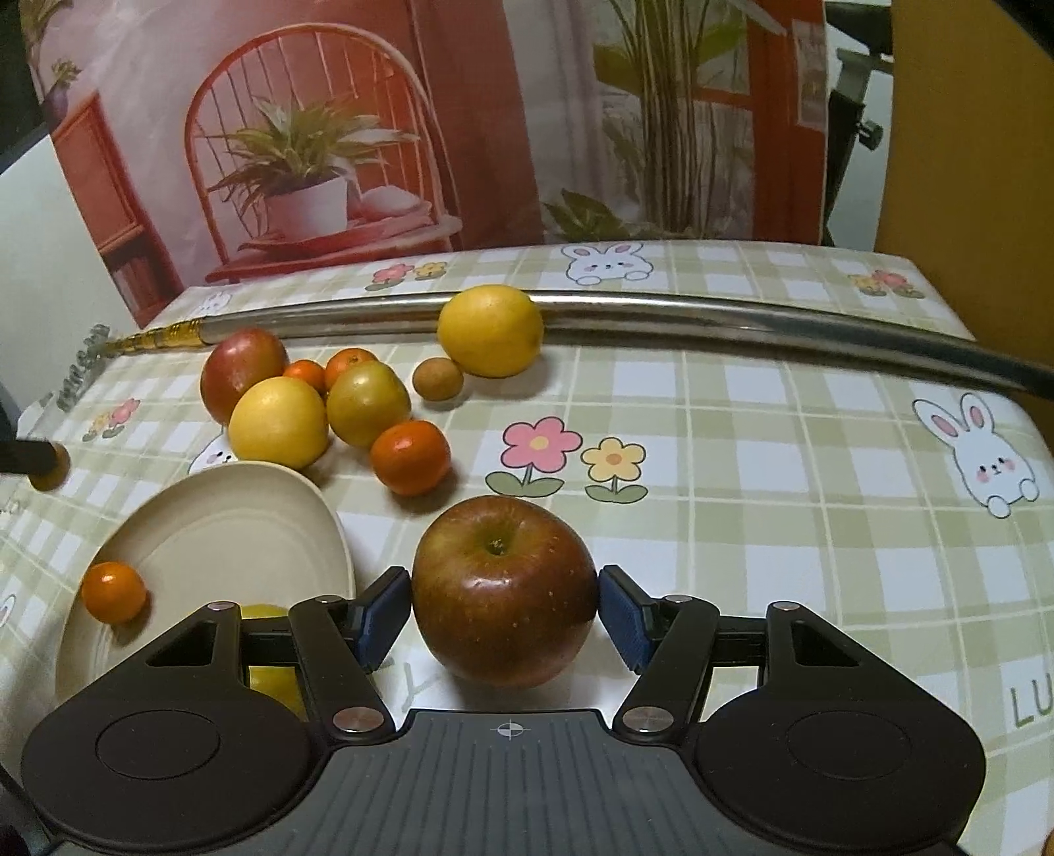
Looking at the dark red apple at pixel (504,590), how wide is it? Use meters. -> Best guess: 0.052 m.
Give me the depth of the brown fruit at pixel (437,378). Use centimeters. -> About 27.5 cm from the camera.
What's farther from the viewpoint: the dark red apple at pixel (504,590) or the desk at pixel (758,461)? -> I'd go with the desk.
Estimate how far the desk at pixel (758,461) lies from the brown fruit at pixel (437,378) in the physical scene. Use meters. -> Estimated: 0.178 m.
